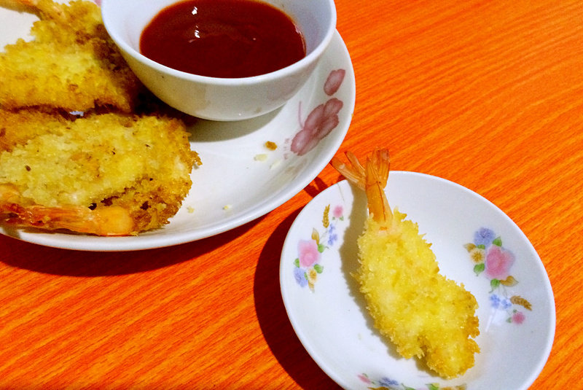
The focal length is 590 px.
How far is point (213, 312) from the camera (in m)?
0.244
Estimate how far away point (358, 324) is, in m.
0.252
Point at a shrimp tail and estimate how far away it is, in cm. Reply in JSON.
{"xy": [76, 219], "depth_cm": 22.0}
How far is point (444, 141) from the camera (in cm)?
31.8
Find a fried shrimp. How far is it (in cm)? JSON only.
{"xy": [408, 281], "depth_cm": 25.3}
